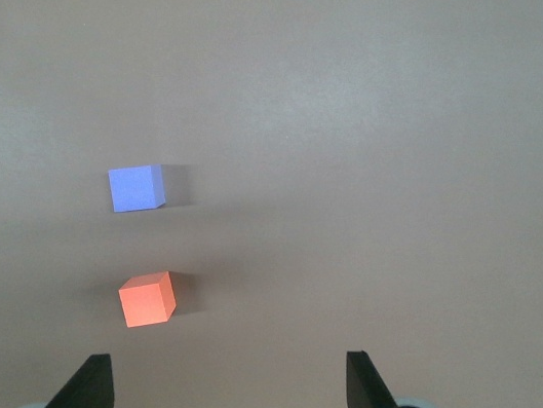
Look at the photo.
In this picture, how far from the camera is the purple block at (134, 187)? Report lengths in centimeters. Roughly is fine.
54 cm

From the camera, how far is the orange block at (147, 297)? Report lengths in centimeters. Roughly is fine.
57 cm

Range to the point at (239, 316)? Report lengths in centimeters. Roughly is fine.
64 cm

